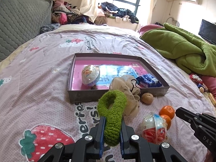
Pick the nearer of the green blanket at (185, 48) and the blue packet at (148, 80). The blue packet.
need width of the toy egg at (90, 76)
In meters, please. 0.046 m.
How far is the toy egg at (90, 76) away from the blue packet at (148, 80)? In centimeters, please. 17.5 cm.
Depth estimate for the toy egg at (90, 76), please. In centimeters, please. 22.5 cm.
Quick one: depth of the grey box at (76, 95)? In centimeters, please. 20.7 cm.
